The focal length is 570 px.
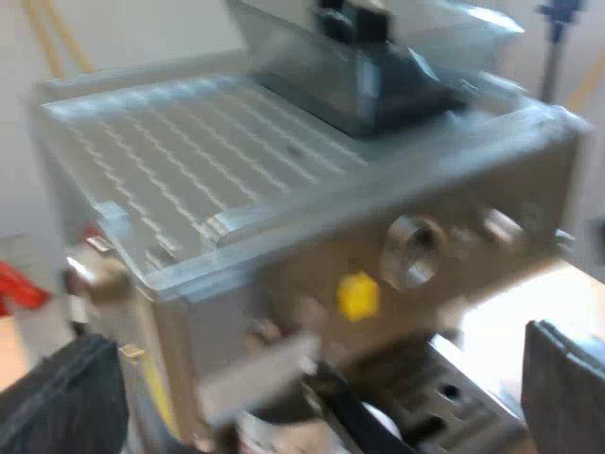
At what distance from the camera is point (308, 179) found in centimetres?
31.3

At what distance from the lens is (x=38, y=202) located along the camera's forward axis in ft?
2.77

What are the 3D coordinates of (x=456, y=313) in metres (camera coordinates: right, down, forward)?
(0.099, 0.049, 0.389)

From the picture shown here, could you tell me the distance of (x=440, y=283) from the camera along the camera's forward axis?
0.36 meters

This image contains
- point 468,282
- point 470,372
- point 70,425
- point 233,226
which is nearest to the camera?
point 70,425

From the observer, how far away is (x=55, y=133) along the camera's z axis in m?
0.36

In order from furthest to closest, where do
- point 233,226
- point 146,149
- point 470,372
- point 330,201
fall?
1. point 470,372
2. point 146,149
3. point 330,201
4. point 233,226

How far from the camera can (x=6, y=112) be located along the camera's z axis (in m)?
0.79

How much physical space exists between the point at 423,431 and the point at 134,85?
36.7cm

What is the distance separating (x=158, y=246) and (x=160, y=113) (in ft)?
0.52

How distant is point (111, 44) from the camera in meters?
0.83

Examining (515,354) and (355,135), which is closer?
(355,135)

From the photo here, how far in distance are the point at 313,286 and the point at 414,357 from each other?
12.36 inches

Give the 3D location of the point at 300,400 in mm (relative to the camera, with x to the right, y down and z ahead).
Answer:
(-7, 113, 407)

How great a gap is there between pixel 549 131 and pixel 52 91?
334 millimetres

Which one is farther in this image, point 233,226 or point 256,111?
point 256,111

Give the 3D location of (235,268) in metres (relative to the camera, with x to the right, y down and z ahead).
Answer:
(-0.033, 0.012, 0.253)

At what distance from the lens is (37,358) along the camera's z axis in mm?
576

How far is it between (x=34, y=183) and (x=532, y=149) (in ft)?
2.37

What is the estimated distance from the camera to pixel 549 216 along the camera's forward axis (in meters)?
0.40

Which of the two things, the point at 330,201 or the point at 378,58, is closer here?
the point at 330,201

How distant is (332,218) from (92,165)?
0.14 meters

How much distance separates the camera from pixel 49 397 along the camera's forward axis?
9.1 cm
